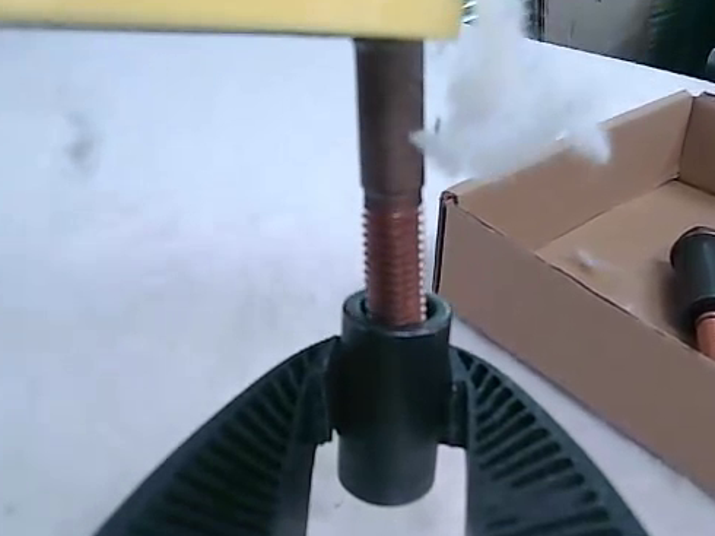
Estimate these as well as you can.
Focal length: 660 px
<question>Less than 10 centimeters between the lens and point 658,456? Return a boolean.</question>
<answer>false</answer>
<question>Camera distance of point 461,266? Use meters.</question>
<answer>0.206 meters</answer>
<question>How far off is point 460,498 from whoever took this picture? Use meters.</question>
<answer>0.167 meters</answer>
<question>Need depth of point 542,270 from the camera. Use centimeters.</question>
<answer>17.9 centimeters</answer>
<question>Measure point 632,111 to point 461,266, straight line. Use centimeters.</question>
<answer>12.2 centimeters</answer>
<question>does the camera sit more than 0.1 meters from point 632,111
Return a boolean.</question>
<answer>true</answer>
